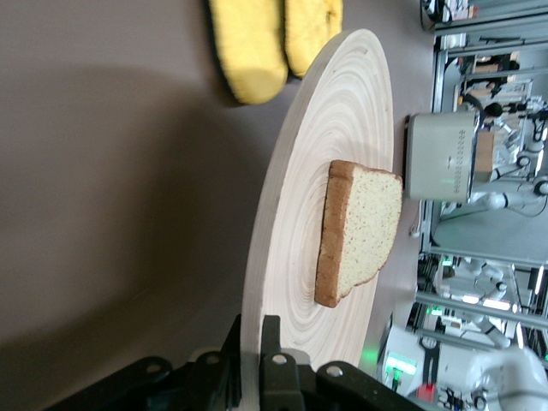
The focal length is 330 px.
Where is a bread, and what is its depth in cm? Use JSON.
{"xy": [360, 228], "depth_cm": 26.7}
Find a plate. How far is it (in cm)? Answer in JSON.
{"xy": [296, 265], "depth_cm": 21.6}
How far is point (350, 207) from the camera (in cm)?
24.7
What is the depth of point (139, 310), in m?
0.204
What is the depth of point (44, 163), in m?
0.151
